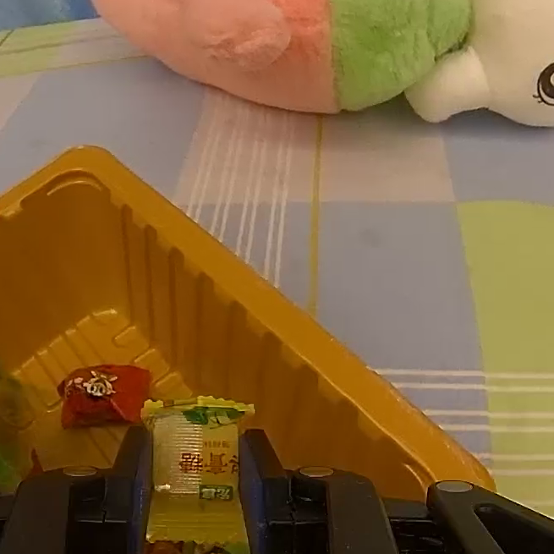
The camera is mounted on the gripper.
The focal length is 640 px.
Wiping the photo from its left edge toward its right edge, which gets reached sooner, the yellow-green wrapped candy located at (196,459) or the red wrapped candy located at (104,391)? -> the red wrapped candy
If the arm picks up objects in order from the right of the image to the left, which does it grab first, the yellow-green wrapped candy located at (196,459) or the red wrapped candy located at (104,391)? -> the yellow-green wrapped candy
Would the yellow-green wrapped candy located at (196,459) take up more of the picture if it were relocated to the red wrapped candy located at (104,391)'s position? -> no
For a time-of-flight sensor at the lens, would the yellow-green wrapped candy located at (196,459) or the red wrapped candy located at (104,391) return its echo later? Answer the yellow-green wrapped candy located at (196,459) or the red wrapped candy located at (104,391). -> the red wrapped candy
